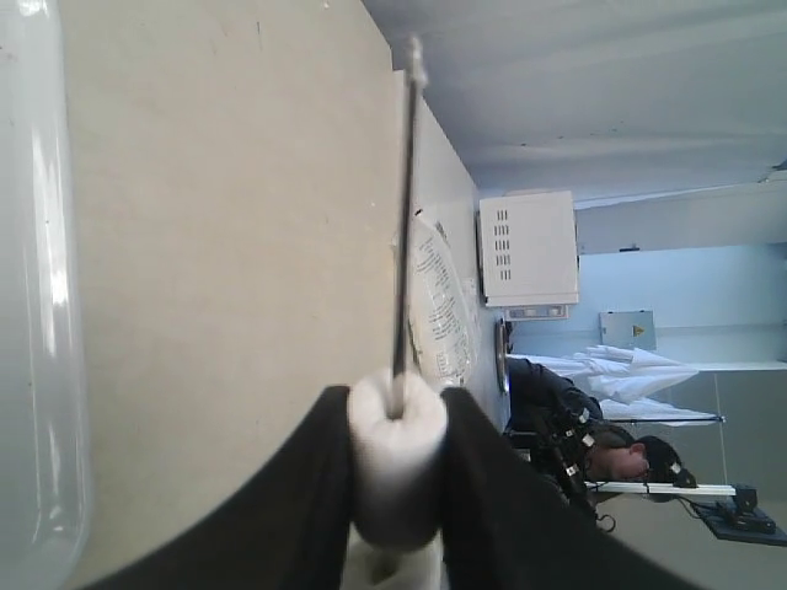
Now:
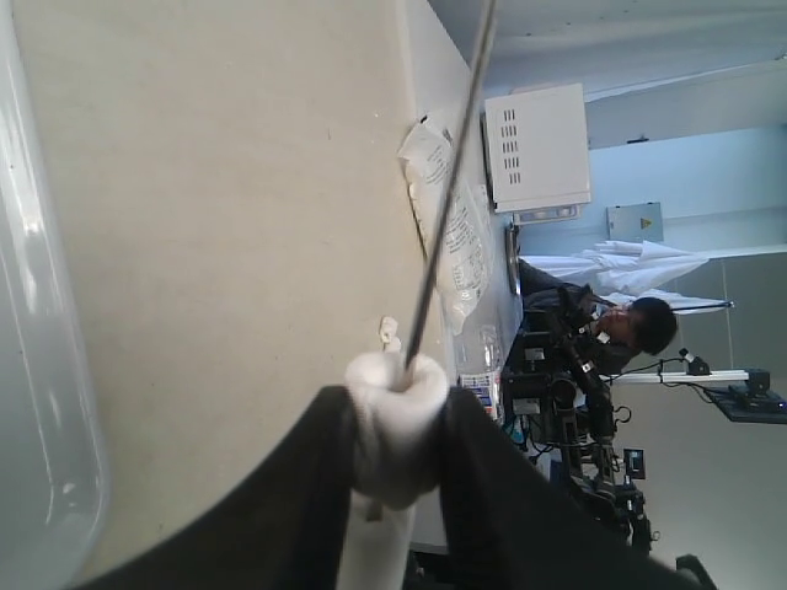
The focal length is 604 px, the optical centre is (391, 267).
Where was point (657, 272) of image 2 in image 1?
[648, 380]
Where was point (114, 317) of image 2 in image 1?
[114, 364]
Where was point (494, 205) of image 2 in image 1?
[485, 299]
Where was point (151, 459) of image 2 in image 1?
[130, 502]
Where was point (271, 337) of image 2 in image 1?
[254, 401]
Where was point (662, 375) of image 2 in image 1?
[648, 485]
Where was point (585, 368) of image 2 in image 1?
[570, 471]
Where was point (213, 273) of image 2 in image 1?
[207, 334]
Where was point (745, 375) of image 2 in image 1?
[732, 491]
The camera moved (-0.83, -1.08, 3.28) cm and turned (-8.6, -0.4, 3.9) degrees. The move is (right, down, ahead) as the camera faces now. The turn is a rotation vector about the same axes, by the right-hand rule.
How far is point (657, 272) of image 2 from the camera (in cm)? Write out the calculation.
In image 1: (648, 380)
Lens distortion: small
Without the rotation = (648, 380) rotated by (8.6, 0.4, -3.9) degrees = (653, 271)
Parallax in x = 653 - 657 = -4 px, too small to triangulate
Depth ≈ 351.1 cm
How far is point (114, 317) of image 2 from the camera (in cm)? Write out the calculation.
In image 1: (114, 364)
Lens distortion: small
Without the rotation = (114, 364) rotated by (8.6, 0.4, -3.9) degrees = (127, 290)
Parallax in y = 290 - 317 = -27 px
Pixels from centre = 290 - 267 = 23 px
Depth = (focal length * move down - pixels from centre * move ahead) / parallax = (604 * (-1.08) - 23 * 3.28) / (-27) = (-652.32 - 75.44) / (-27) = -727.76 / (-27) = 27.0 cm
